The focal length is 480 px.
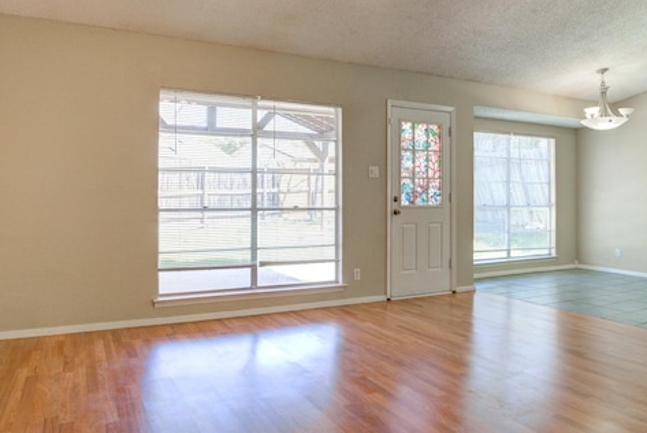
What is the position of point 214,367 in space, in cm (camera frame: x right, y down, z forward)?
(-73, 100, 322)

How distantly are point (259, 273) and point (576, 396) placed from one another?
2906 millimetres

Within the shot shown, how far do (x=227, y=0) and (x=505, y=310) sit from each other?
394cm

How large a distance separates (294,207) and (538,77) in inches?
142

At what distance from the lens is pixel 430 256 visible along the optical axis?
5.66 meters

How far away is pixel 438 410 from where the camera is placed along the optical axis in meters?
2.60

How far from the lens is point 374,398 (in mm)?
2751

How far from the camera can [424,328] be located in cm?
423

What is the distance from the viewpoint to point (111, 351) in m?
3.54

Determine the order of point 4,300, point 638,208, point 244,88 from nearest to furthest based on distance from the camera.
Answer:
point 4,300 < point 244,88 < point 638,208

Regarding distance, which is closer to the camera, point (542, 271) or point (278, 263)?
point (278, 263)

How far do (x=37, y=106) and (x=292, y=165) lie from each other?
230 centimetres

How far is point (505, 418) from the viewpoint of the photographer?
250 centimetres

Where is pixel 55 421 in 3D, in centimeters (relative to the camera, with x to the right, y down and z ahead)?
(-135, 102, 244)

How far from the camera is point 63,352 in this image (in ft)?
11.5

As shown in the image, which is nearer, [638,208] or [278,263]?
[278,263]

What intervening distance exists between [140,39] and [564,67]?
4.85 meters

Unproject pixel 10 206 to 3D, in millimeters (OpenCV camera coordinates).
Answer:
(-2486, -85, 3751)

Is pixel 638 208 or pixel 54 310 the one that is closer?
pixel 54 310

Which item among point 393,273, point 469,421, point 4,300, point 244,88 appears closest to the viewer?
point 469,421

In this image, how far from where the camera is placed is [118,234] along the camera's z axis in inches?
161

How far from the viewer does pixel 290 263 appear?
4.92 meters

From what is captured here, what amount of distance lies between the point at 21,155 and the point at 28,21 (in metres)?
1.09
